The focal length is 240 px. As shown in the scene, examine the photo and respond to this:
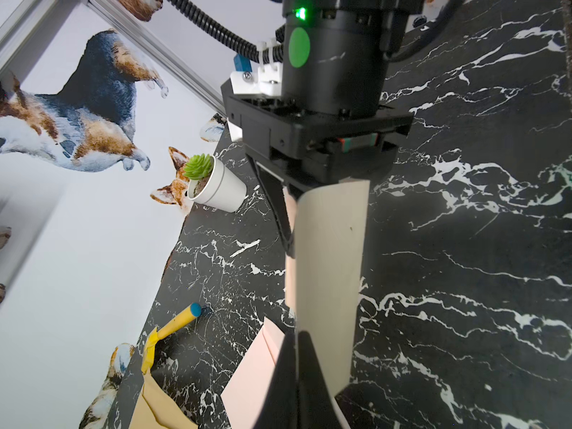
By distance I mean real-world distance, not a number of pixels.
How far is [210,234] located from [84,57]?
467mm

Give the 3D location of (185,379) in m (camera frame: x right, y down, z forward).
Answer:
(-0.166, 0.256, 0.415)

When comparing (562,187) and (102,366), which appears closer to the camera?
(562,187)

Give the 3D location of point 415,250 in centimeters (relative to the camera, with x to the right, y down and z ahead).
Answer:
(13.4, 3.4, 24.0)

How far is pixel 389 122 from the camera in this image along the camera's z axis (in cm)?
10.4

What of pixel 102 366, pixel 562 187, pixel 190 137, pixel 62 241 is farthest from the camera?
pixel 190 137

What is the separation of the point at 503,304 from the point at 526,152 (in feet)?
0.426

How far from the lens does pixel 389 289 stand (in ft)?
0.800

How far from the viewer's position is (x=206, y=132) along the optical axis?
73.5cm

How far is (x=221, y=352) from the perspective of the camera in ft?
1.242

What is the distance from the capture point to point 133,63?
2.027 ft

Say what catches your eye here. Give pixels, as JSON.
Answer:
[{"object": "beige letter paper", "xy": [328, 268]}]

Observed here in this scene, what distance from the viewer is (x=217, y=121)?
0.762 metres

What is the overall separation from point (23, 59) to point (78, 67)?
8.2 centimetres

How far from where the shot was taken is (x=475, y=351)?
0.601 ft

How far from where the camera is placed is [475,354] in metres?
0.183

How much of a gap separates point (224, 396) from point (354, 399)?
19.8 centimetres

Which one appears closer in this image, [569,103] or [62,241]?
[569,103]
